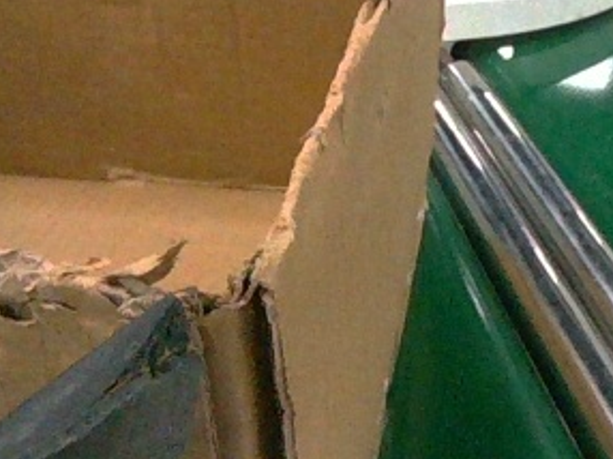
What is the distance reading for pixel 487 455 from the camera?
1.241 ft

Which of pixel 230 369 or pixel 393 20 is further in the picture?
pixel 393 20

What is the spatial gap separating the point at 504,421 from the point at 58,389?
331 mm

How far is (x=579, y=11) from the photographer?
0.71 m

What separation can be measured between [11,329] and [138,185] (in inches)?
13.97

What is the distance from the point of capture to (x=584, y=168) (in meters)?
0.54

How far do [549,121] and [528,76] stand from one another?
0.241ft

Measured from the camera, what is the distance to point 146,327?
9.7 centimetres

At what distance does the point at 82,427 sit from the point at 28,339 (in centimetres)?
9.7

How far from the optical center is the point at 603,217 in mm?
498

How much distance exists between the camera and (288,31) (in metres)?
0.45

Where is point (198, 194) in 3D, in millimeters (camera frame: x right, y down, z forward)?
(-60, -21, 515)

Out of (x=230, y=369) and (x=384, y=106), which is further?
(x=384, y=106)

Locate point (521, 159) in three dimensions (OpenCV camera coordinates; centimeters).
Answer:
(13.9, -4.5, 54.9)

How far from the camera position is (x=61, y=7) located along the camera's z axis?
47.1 centimetres

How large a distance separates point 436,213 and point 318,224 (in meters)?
0.34

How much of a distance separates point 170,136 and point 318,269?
33.2 centimetres

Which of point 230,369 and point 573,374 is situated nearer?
point 230,369

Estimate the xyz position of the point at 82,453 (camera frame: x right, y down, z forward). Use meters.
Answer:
(-0.019, 0.020, 0.084)

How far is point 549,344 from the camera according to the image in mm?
421

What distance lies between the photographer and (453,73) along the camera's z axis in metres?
0.65

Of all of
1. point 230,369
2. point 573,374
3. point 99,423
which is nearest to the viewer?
point 99,423

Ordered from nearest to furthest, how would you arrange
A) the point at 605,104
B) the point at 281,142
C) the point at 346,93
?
the point at 346,93
the point at 281,142
the point at 605,104
